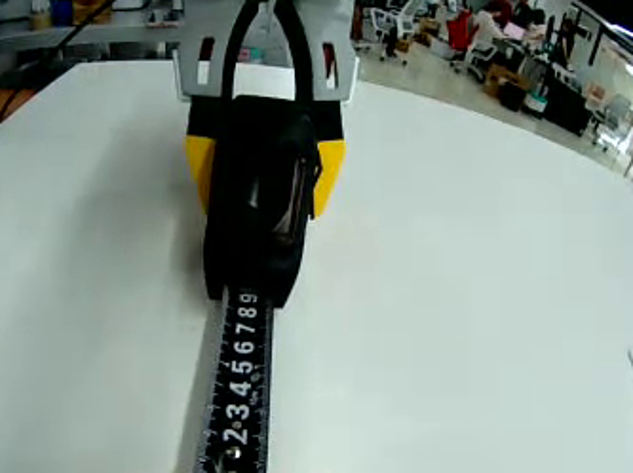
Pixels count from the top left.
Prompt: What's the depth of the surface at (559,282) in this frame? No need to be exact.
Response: Around 29 cm

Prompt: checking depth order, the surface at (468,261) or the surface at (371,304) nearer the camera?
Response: The surface at (371,304)

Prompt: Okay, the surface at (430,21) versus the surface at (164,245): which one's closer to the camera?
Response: The surface at (164,245)

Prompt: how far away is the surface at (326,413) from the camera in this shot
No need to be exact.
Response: Around 16 cm

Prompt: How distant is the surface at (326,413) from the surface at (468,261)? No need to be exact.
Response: Around 16 cm

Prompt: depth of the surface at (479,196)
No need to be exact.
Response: Around 35 cm

